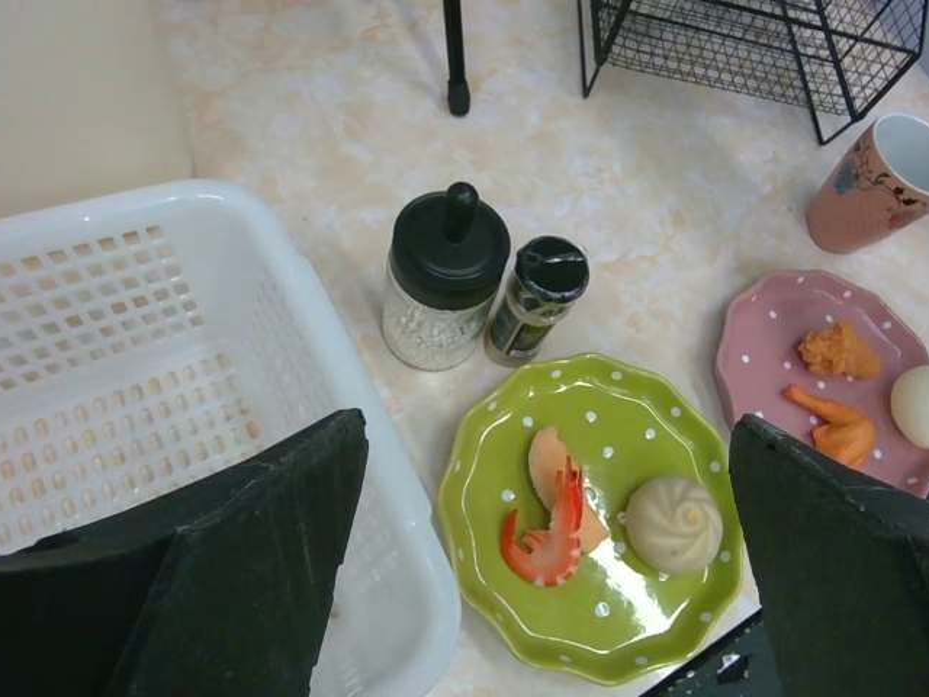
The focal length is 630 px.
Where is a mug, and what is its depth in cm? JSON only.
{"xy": [896, 180], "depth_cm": 45.5}
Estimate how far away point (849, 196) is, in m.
0.496
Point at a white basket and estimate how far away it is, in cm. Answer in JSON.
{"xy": [135, 349], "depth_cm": 35.0}
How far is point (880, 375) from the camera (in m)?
0.490
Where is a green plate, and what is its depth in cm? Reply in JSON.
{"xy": [614, 625], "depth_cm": 36.5}
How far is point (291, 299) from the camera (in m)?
0.298
